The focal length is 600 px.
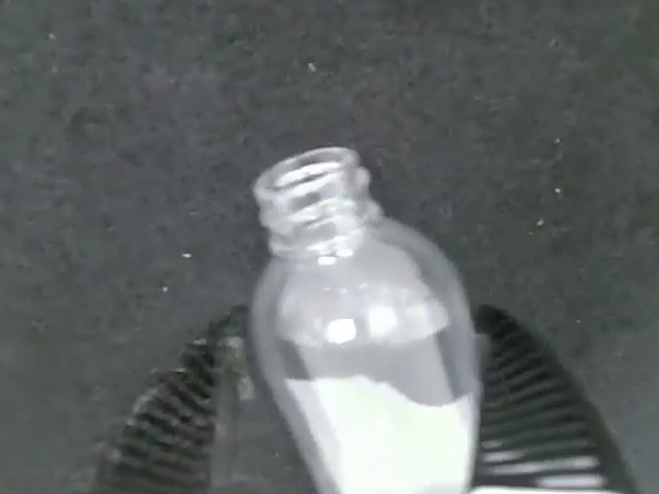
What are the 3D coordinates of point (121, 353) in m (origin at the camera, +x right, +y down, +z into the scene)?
(-0.048, 0.025, 0.139)

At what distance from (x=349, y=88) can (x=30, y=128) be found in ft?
0.202

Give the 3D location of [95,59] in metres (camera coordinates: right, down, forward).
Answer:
(-0.043, -0.034, 0.112)

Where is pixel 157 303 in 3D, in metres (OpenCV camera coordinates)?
(-0.038, 0.013, 0.135)

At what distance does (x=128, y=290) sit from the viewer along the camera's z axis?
133mm

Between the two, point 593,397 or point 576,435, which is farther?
point 593,397

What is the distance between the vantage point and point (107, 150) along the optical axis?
119 mm

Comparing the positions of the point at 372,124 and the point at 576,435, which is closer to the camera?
the point at 576,435

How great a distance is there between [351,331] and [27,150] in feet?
0.238

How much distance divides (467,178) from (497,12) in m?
0.034

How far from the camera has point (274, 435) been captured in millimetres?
144

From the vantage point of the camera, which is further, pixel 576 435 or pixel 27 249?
pixel 27 249

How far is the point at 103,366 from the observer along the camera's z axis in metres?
0.140

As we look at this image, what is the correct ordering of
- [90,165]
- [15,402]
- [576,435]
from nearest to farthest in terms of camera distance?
[576,435]
[90,165]
[15,402]

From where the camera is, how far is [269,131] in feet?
0.395

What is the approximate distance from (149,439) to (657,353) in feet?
0.435

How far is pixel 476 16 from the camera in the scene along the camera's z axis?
0.381 feet

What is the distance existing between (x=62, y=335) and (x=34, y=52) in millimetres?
61

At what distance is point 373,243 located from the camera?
12.3 centimetres

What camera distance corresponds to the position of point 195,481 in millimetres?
91

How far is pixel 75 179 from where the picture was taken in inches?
4.77

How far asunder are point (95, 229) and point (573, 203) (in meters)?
0.105

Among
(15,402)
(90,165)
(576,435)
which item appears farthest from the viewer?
(15,402)
